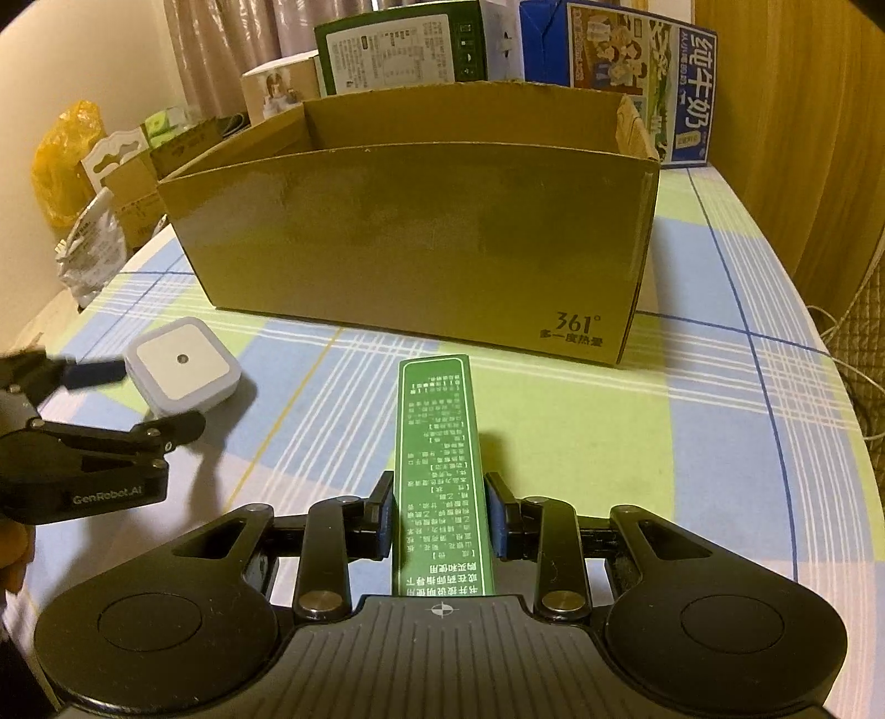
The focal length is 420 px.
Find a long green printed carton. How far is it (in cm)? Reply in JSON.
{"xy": [441, 470], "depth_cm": 12.1}
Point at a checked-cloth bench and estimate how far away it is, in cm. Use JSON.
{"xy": [718, 443], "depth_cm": 19.4}
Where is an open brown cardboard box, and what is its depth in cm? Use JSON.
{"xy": [420, 249], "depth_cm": 21.8}
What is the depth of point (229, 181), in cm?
21.5
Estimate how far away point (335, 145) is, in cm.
39.3
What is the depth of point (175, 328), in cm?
22.7
